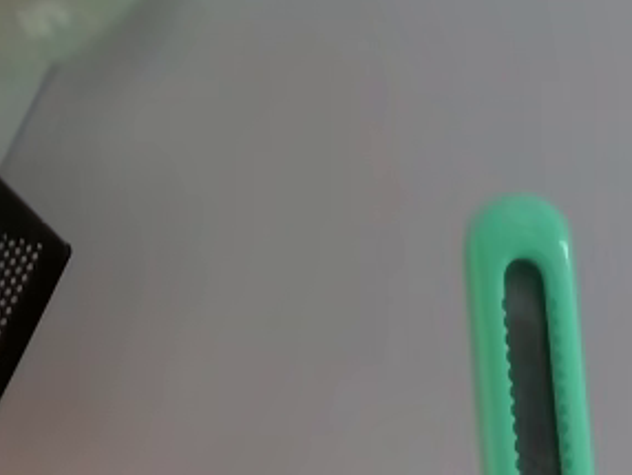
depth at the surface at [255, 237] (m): 0.450
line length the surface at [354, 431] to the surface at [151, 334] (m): 0.079
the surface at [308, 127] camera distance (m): 0.464
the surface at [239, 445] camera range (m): 0.420
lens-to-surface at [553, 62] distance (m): 0.447
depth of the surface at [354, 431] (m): 0.411
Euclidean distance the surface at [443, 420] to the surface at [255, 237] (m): 0.092
